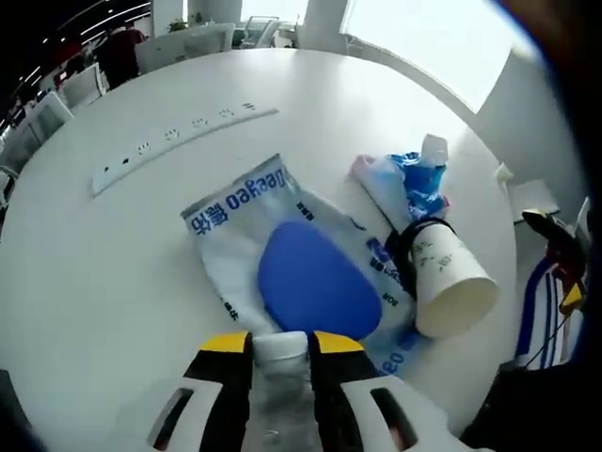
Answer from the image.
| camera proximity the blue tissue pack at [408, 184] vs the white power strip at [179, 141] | the blue tissue pack |
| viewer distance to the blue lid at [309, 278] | 15.5 cm |
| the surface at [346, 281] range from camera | 15.5 cm |
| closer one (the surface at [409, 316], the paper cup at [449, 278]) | the paper cup at [449, 278] |
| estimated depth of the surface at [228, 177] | 20.6 cm |
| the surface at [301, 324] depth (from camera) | 13.8 cm |
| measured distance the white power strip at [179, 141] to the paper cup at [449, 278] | 33.8 cm |
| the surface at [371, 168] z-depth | 20.5 cm |
